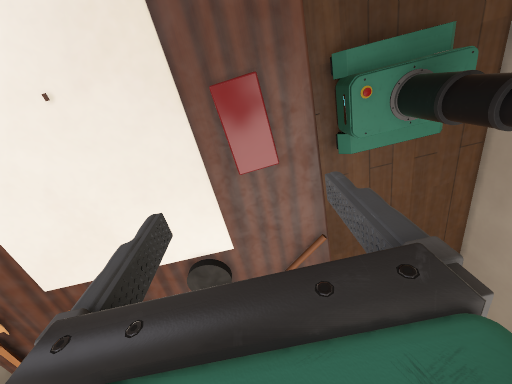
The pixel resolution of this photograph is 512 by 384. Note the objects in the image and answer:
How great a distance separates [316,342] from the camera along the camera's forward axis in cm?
4.7

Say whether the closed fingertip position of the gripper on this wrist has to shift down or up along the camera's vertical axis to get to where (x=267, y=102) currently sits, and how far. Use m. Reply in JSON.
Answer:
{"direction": "up", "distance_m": 0.179}

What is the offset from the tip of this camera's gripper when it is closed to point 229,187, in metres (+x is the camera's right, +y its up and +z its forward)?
(-0.051, 0.019, 0.342)

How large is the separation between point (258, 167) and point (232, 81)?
0.554 ft

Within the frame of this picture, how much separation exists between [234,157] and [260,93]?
0.13 meters

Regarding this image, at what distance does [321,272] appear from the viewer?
0.06m

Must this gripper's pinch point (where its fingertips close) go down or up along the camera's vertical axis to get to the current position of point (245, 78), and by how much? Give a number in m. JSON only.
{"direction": "up", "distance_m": 0.211}

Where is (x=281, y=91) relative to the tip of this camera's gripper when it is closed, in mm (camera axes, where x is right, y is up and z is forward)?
(55, 197, 264)

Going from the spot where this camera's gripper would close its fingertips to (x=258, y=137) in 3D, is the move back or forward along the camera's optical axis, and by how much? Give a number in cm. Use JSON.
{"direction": "forward", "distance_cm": 29.0}

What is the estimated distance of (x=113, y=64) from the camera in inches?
14.97

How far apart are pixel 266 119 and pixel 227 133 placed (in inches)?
3.16

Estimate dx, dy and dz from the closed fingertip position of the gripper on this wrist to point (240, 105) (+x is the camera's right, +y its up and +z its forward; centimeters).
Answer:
(-2.2, 17.0, 26.3)

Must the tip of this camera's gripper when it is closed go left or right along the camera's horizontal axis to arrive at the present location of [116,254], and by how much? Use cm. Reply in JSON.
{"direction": "left", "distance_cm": 6.5}

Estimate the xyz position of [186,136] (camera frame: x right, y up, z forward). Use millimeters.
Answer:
(-137, 109, 439)

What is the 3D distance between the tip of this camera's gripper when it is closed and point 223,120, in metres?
0.31

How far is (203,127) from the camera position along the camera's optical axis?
1.430 ft

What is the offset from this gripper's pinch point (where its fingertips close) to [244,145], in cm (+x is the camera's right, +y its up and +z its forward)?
(-1.6, 10.3, 29.5)

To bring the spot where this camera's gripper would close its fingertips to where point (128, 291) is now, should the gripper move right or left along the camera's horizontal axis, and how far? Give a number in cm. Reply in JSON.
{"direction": "left", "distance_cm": 5.1}

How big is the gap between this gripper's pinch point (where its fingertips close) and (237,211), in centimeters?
37.3

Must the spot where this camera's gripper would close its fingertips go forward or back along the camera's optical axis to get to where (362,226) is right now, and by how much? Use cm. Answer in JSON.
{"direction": "back", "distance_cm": 5.1}
